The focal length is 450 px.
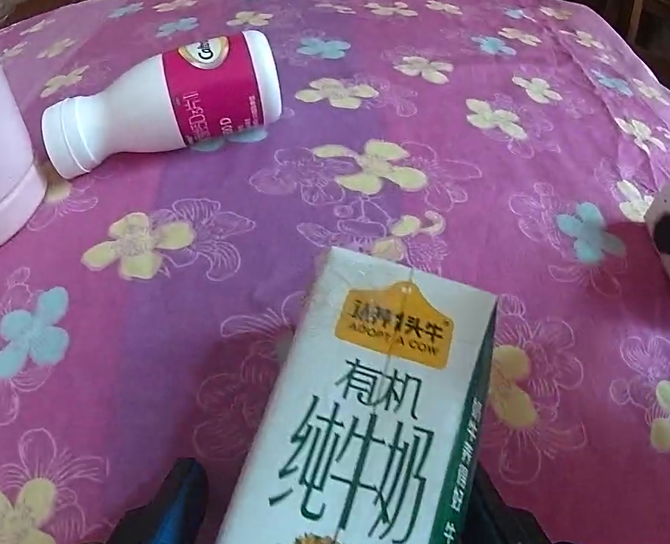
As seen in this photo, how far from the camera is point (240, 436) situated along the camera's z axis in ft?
0.406

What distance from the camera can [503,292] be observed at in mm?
162

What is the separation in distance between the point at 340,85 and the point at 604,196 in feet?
0.522

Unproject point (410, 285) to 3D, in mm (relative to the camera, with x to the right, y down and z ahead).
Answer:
(19, 3, 114)

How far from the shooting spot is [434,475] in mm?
85

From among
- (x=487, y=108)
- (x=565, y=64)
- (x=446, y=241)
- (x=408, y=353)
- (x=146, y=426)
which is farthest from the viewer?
(x=565, y=64)

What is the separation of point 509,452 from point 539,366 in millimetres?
35

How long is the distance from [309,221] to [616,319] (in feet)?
0.430

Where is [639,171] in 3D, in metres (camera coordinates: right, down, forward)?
(0.188, -0.071, 0.232)

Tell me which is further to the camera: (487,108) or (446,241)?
(487,108)

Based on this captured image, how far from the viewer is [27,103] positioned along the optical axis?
0.258 metres

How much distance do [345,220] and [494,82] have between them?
0.586 feet

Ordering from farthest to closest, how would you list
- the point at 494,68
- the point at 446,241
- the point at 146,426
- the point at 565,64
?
the point at 565,64 > the point at 494,68 > the point at 446,241 > the point at 146,426

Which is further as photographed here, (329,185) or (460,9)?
(460,9)

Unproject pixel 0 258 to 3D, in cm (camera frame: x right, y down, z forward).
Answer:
(-15.1, -1.3, 16.5)

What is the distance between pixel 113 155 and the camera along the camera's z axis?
206 mm

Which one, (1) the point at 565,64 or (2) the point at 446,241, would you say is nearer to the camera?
(2) the point at 446,241

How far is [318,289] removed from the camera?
0.366 feet

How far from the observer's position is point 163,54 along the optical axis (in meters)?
0.178

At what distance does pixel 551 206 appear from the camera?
19.7 cm

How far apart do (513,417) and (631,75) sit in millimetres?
405

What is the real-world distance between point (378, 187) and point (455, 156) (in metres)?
0.049

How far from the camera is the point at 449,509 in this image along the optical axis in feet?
0.267
